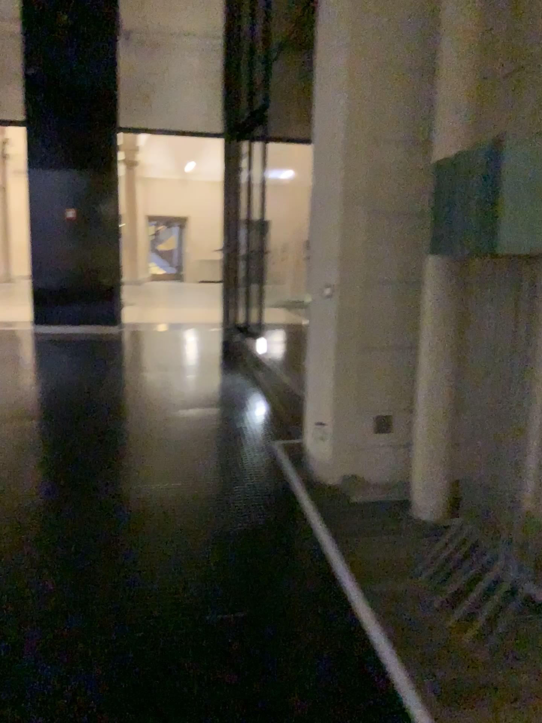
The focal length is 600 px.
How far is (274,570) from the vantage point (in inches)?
98.4

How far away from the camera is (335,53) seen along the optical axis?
3.40 m

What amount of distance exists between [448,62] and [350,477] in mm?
2505

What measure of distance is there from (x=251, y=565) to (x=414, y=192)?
2072 millimetres

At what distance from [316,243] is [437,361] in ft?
3.63

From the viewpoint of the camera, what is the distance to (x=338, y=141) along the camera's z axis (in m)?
3.45

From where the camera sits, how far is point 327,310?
359 centimetres

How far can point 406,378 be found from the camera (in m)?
3.62

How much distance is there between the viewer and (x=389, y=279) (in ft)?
11.8

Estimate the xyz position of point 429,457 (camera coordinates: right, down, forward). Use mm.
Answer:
(823, 537, 3105)

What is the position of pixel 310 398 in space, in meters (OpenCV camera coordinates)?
(0.25, 0.28, 3.77)

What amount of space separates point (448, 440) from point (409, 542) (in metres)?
0.54

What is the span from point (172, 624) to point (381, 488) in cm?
198

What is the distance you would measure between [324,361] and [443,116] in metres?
1.58

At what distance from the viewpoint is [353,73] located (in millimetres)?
3414

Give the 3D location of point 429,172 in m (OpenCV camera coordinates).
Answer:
(0.83, -0.95, 3.15)

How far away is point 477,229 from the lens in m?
2.23

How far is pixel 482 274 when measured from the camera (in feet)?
9.59
